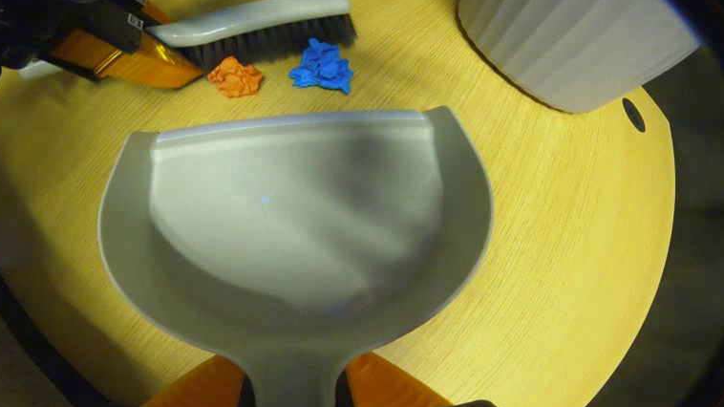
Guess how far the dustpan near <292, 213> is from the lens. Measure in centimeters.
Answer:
17.8cm or so.
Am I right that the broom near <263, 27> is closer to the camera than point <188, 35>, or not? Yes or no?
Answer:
no
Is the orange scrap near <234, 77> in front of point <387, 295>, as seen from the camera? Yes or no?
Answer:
no
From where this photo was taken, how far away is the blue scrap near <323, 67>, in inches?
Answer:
It's 8.7in away.
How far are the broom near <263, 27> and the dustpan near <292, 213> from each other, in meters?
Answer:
About 0.160m.
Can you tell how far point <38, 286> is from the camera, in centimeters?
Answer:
Roughly 15.5cm.
